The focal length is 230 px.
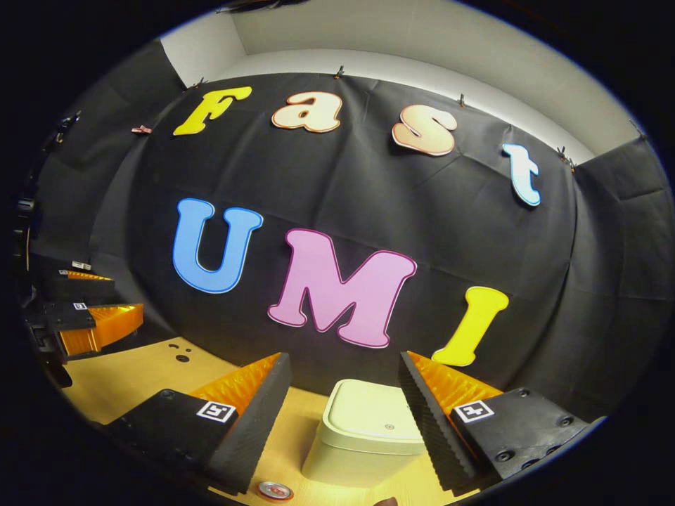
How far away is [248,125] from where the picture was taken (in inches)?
23.10

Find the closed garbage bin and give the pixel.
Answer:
(365, 432)

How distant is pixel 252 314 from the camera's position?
2.025 ft

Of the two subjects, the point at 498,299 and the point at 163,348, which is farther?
the point at 163,348

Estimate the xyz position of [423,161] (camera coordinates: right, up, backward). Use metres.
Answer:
(0.248, 0.303, -0.578)

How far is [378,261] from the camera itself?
0.569 meters

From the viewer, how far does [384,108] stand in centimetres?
59.8

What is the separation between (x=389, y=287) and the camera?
566 mm

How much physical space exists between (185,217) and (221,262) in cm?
20.8

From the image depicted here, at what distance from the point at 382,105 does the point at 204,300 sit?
0.936 meters

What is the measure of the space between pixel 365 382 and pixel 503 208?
67.5cm

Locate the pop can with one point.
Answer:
(275, 490)

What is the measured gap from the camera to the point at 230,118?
58.1 centimetres

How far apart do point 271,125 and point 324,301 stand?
631mm

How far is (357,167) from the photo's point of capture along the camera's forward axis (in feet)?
1.924

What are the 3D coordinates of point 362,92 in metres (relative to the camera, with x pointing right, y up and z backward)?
(0.081, 0.650, -0.607)

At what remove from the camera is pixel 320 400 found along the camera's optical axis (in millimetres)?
625
